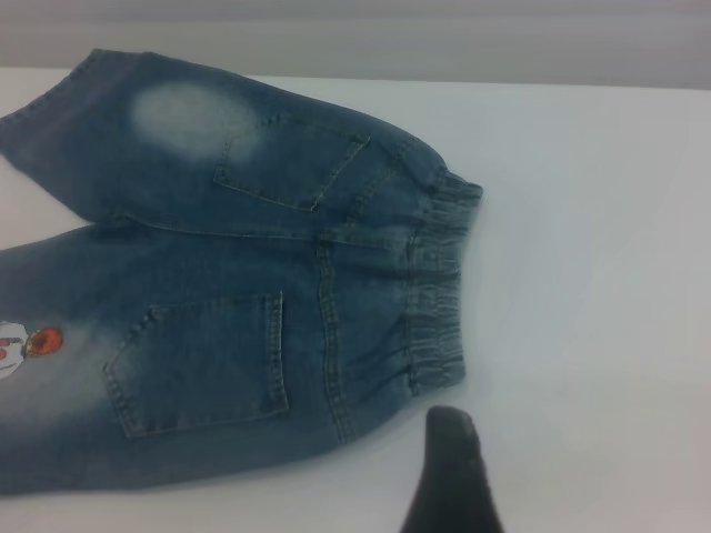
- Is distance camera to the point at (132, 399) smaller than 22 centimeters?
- no
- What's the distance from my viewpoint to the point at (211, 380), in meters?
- approximately 0.498 meters
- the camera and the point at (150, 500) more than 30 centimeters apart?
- yes
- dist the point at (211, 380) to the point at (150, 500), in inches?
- approximately 3.5 inches
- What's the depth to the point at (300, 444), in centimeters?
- approximately 46.6 centimeters
